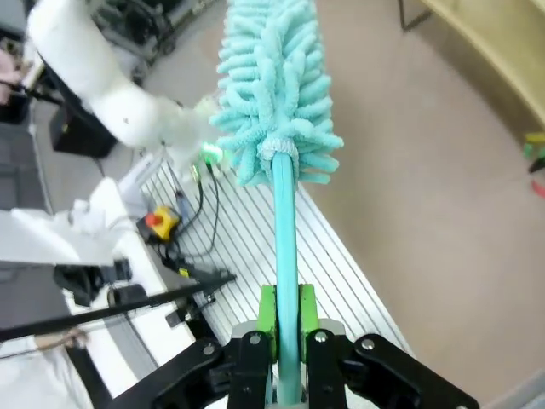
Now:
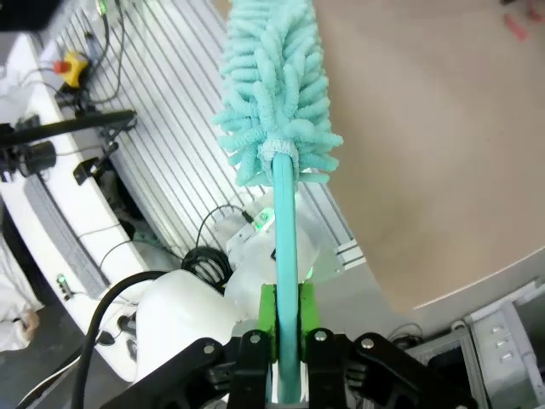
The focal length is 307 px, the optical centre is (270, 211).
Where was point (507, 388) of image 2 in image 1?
out of view
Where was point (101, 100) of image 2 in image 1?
[192, 255]
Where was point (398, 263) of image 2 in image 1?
[458, 388]
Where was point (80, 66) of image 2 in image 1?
[172, 222]
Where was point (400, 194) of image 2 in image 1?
[458, 338]
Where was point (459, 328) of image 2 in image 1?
out of view
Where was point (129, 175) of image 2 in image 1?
[218, 324]
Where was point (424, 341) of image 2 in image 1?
out of view
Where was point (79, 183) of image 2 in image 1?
[171, 326]
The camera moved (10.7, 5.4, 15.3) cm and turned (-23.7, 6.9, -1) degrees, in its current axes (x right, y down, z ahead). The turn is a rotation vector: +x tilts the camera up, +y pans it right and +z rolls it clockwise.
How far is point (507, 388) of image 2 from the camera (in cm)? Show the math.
Match in image 1: out of view, so can't triangulate
Depth ~ 97.4 cm
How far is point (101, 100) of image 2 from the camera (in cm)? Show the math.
Match in image 1: (192, 255)
Lens distortion: too large to triangulate
Depth ~ 70.4 cm
